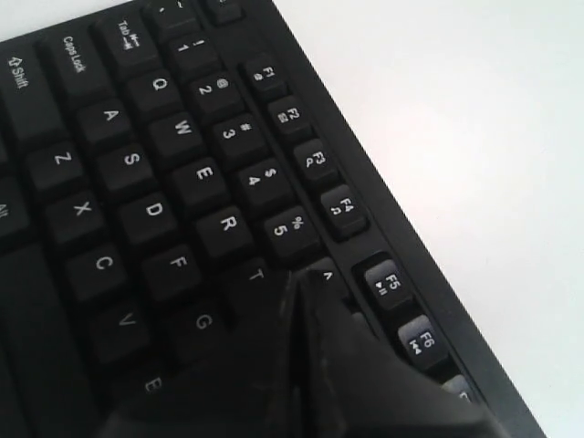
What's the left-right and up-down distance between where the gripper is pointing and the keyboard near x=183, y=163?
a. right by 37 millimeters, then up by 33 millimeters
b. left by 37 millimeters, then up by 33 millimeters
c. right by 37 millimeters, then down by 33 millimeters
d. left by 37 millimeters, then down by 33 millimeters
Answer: b
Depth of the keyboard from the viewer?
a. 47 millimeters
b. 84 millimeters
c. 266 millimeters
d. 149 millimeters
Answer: d
